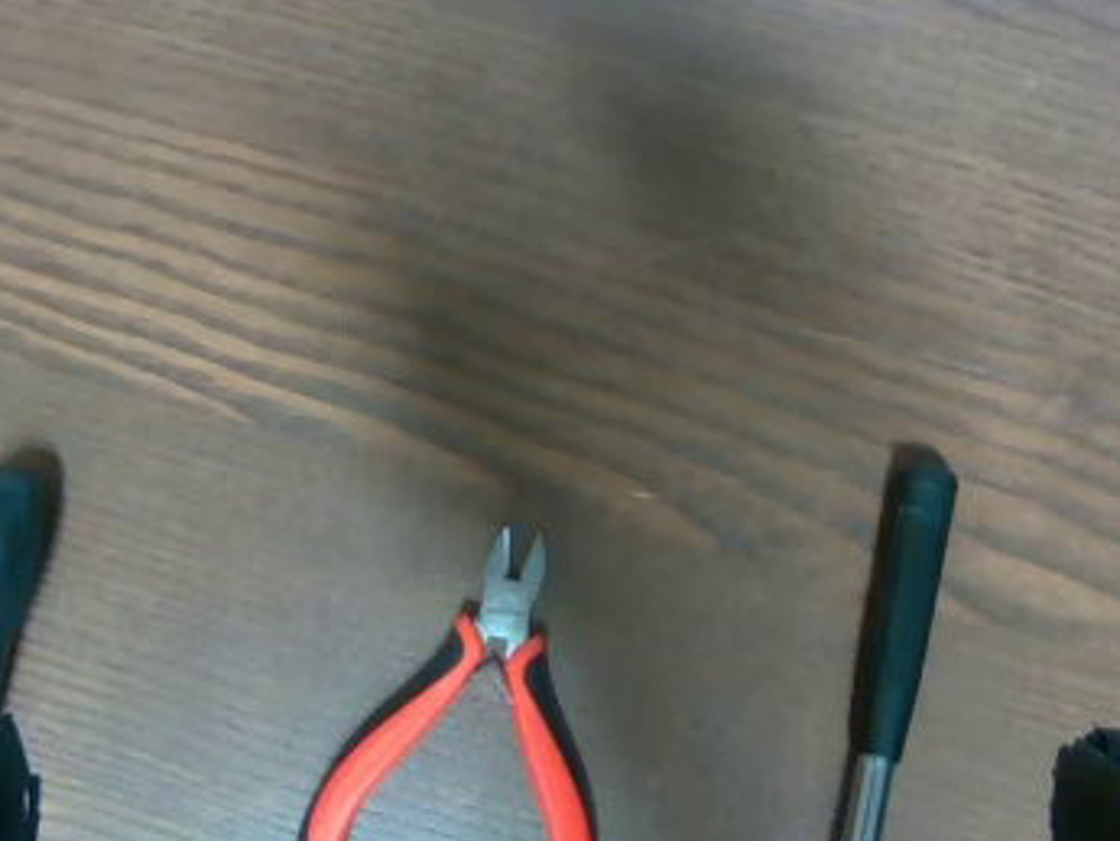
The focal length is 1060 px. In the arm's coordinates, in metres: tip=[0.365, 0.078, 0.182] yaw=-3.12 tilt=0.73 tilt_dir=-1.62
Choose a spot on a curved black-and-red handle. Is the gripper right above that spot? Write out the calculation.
Curved black-and-red handle: pixel (397, 725)
Spot straight below the gripper: (497, 729)
Gap right in the image ≈ -0.026 m
Gap up in the image ≈ 0.001 m
Image right, in the arm's axes = (cos(yaw), sin(yaw)) = (cos(-3.12), sin(-3.12)) = (-1.000, -0.022)
Image up, in the arm's axes = (-sin(yaw), cos(yaw)) = (0.022, -1.000)
Move = gap right * image right + gap up * image up = -0.026 * (-1.000, -0.022) + 0.001 * (0.022, -1.000) = (0.026, 0.000) m
New position = tip + move = (0.365, 0.078) + (0.026, 0.000) = (0.391, 0.078) m
Distance to move = sqrt(0.026^2 + 0.000^2) = 0.026 m
Lined up (within 0.02 m)? 0.026 >= 0.02, so no
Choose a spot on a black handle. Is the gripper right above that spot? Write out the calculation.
Black handle: pixel (923, 485)
Spot straight below the gripper: (497, 729)
Gap right in the image ≈ 0.117 m
Gap up in the image ≈ 0.065 m
Image right, in the arm's axes = (cos(yaw), sin(yaw)) = (cos(-3.12), sin(-3.12)) = (-1.000, -0.022)
Image up, in the arm's axes = (-sin(yaw), cos(yaw)) = (0.022, -1.000)
Move = gap right * image right + gap up * image up = 0.117 * (-1.000, -0.022) + 0.065 * (0.022, -1.000) = (-0.116, -0.068) m
New position = tip + move = (0.365, 0.078) + (-0.116, -0.068) = (0.249, 0.010) m
Distance to move = sqrt((-0.116)^2 + (-0.068)^2) = 0.134 m
Lined up (within 0.02 m)? 0.134 >= 0.02, so no
